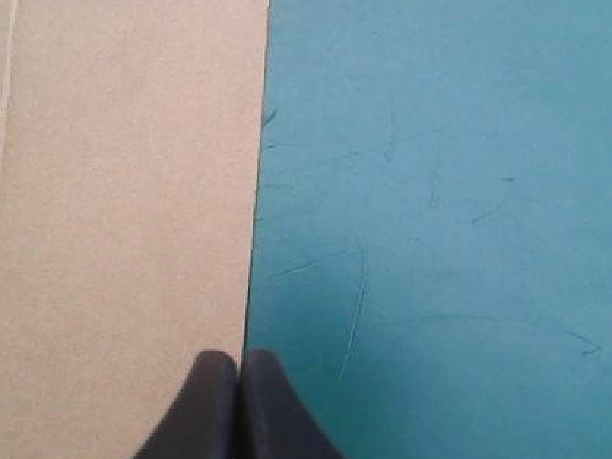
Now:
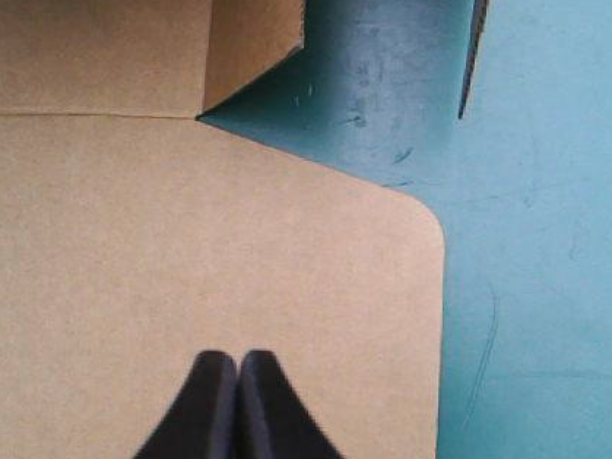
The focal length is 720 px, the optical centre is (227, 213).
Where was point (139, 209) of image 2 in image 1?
[6, 192]
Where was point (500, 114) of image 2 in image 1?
[358, 71]
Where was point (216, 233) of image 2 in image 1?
[88, 210]
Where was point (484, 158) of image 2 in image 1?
[345, 116]
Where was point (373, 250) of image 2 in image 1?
[244, 215]
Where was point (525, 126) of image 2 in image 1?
[381, 81]
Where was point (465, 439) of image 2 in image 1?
[343, 391]
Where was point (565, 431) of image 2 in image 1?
[435, 374]
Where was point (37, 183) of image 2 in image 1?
out of view
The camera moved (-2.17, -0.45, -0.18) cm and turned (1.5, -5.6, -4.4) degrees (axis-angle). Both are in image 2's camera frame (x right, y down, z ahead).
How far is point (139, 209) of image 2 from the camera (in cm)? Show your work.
Same point in image 1: (6, 192)
Lens distortion: small
Corrected for the turn = (6, 192) rotated by (-1.5, 5.6, 4.4) degrees = (83, 197)
Parallax in x = 83 - 139 = -56 px
Pixels from centre = 83 - 227 = -144 px
Depth = (focal length · move right - pixels from centre · move ahead) / parallax = (720 · (-2.17) - (-144) · (-0.18)) / (-56) = (-1562.4 - 25.92) / (-56) = -1588.32 / (-56) = 28.4 cm
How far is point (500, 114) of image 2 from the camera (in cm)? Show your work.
Same point in image 1: (358, 71)
Lens distortion: small
Corrected for the turn = (358, 71) rotated by (-1.5, 5.6, 4.4) degrees = (442, 101)
Parallax in x = 442 - 500 = -58 px
Pixels from centre = 442 - 227 = 215 px
Depth = (focal length · move right - pixels from centre · move ahead) / parallax = (720 · (-2.17) - 215 · (-0.18)) / (-58) = (-1562.4 - (-38.7)) / (-58) = -1523.7 / (-58) = 26.3 cm
